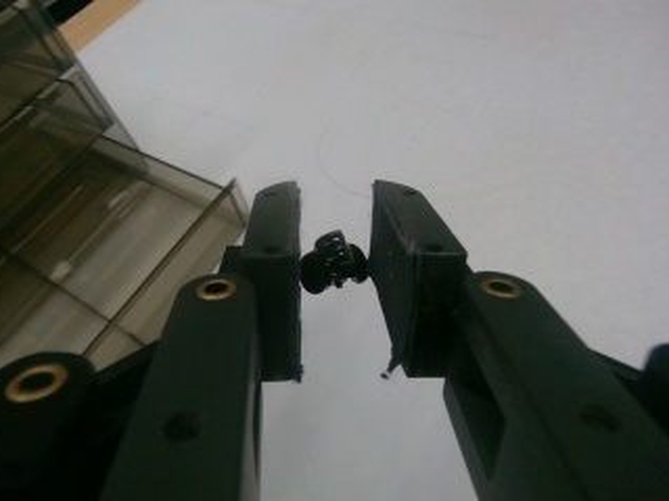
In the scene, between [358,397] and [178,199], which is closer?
[358,397]

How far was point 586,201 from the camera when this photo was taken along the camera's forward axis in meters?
0.205

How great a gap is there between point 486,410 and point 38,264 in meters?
0.231

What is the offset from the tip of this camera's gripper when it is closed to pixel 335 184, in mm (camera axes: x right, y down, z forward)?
(1, -29, 122)

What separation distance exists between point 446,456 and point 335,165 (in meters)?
0.145

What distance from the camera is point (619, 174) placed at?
0.689 ft

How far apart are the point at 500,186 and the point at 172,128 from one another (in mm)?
192

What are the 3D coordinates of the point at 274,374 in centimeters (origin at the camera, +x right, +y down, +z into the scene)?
(-1.2, 2.4, 8.8)

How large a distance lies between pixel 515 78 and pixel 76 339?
261mm

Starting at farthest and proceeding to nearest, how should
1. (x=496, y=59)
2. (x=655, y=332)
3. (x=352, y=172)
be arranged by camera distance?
(x=496, y=59) > (x=352, y=172) > (x=655, y=332)

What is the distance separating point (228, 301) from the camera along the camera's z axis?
74 mm

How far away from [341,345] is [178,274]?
0.076 m

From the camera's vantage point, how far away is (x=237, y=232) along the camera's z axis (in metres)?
0.219

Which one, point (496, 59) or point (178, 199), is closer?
point (178, 199)

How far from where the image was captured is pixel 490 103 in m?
0.246

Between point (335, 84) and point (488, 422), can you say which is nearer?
point (488, 422)

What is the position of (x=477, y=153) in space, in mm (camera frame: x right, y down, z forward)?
(71, -48, 228)

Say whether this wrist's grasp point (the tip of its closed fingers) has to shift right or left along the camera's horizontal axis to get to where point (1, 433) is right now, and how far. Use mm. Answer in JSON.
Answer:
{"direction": "left", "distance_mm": 38}

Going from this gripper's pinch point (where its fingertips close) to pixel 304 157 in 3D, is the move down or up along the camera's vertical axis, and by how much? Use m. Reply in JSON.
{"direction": "up", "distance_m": 0.045}

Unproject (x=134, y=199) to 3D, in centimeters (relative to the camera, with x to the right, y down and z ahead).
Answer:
(-10.9, -2.8, 24.2)

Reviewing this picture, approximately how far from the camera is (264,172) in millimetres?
242

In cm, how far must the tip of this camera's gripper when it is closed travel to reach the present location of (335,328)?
8.8

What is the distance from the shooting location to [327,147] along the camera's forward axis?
24.6 centimetres

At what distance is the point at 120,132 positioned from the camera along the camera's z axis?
0.230 m

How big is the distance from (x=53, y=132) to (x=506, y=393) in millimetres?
216

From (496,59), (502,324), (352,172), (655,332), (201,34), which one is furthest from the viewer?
(201,34)

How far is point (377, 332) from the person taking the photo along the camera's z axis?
184mm
